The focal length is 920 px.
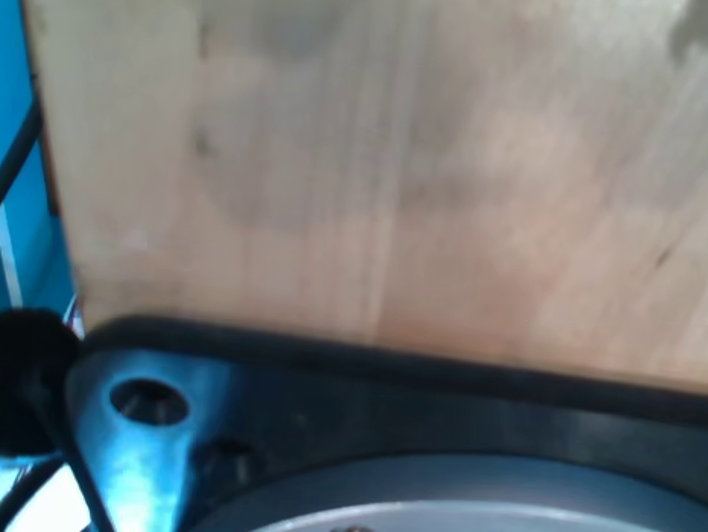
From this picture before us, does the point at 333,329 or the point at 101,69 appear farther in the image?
the point at 333,329

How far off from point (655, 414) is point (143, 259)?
0.076m

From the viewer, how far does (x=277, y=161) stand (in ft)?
0.373

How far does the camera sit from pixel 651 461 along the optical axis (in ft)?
0.449

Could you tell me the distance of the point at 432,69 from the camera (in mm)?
103

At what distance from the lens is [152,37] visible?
0.341 feet

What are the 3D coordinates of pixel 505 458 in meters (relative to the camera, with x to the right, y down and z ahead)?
(0.022, 0.028, 0.135)

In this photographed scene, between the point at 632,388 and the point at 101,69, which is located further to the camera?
the point at 632,388

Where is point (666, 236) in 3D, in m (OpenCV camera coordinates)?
(0.039, -0.004, 0.115)

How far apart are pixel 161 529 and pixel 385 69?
0.095 metres

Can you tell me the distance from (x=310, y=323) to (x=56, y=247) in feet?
3.795

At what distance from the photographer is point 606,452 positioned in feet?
0.446

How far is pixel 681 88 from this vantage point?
0.101m

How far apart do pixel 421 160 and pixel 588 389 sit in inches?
1.81

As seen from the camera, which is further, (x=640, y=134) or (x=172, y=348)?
(x=172, y=348)

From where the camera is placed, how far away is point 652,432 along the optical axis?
5.23 inches

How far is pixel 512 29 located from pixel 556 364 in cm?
5.4

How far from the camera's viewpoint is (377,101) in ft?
0.349

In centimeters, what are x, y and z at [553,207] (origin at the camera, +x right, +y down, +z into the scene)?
(2.5, -0.7, 11.4)

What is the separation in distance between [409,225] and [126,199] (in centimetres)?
3.6

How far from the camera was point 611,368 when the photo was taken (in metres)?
0.133
